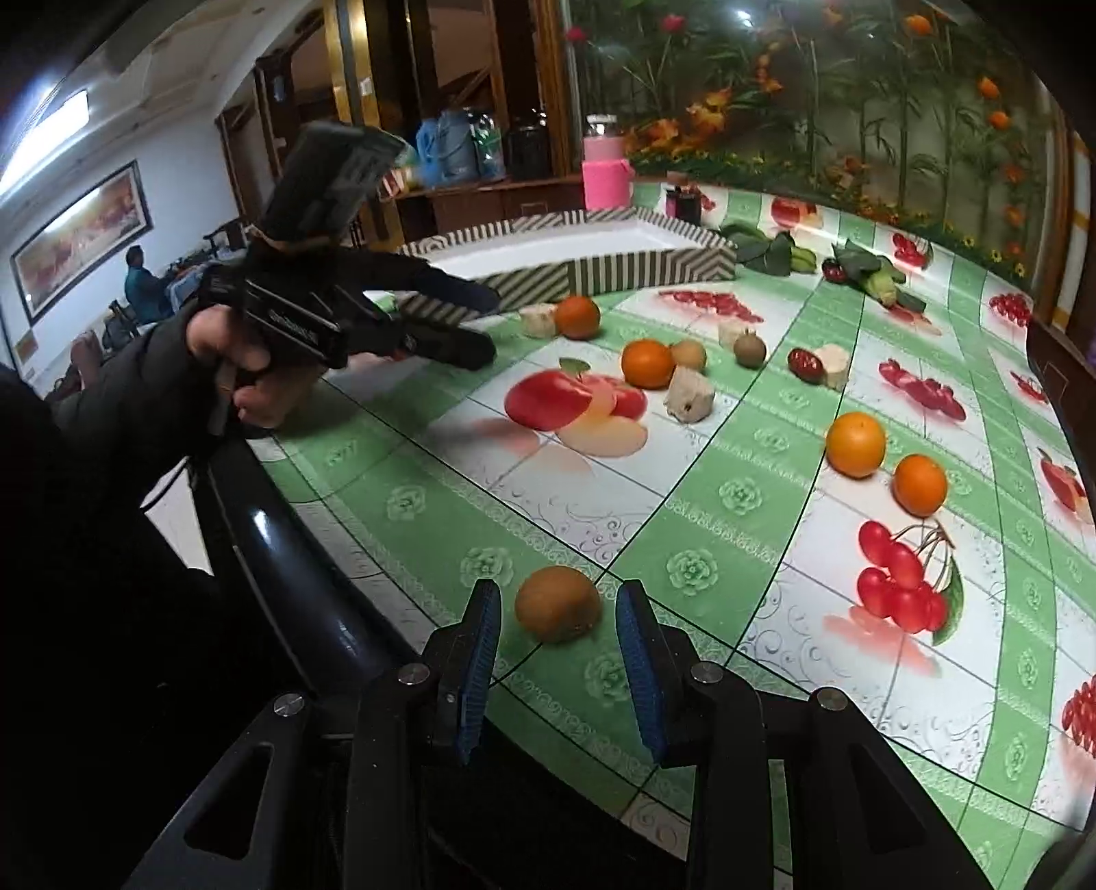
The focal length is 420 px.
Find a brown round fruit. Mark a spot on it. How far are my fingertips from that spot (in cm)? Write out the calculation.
Where the fingertips would meet: at (554, 603), depth ≈ 12.9 cm
Brown round fruit: at (557, 604), depth ≈ 13.2 cm
Ahead = object depth - fingertip depth = 13.2 - 12.9 = 0.3 cm
Right of the fingertips ≈ 0.1 cm
Down from the fingertips ≈ 0.1 cm
Total distance = sqrt(ahead^2 + right^2 + down^2) = sqrt(0.3^2 + 0.1^2 + 0.1^2) = 0.3 cm
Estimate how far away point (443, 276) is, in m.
0.242
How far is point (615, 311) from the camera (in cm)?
32.0
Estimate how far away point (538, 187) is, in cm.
132.5
